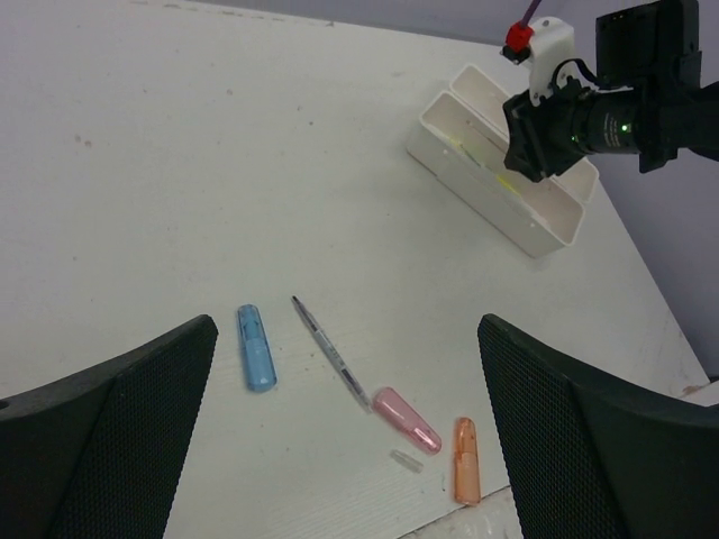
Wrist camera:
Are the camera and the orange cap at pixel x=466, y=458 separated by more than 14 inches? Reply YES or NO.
YES
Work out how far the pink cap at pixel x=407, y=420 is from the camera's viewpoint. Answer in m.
Around 0.452 meters.
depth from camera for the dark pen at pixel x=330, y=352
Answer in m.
Its depth is about 0.455 meters.
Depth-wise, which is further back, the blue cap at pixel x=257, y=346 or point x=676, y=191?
It's point x=676, y=191.
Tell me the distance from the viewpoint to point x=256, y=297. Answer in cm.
Maybe 45.3 centimeters.
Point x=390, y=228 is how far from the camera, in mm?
It's roughly 557 millimeters from the lens.
